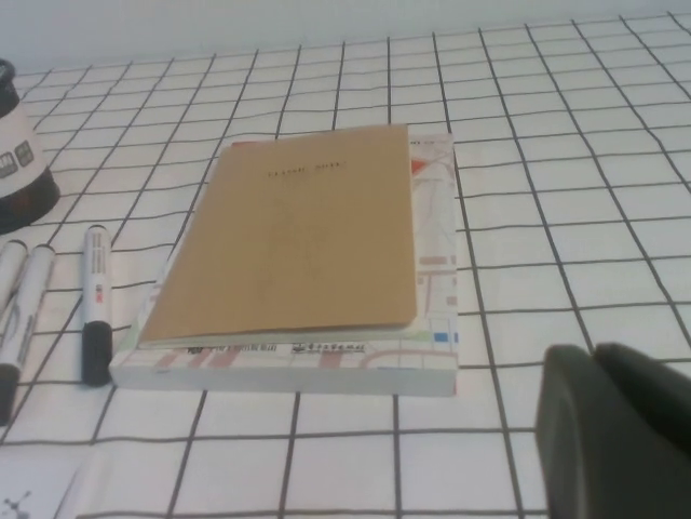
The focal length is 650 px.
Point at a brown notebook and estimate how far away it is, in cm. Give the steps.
Pixel: (298, 243)
Edges: (184, 241), (411, 224)
Size in the image = sqrt((411 - 184)^2 + (241 - 224)^2) = 228 px
True size ≈ 13.9 cm
Depth = focal length * true size / size in the image = 650 * 13.9 / 228 = 39.6 cm
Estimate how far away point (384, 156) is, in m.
0.440
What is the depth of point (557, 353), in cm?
11.1
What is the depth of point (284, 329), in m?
0.324
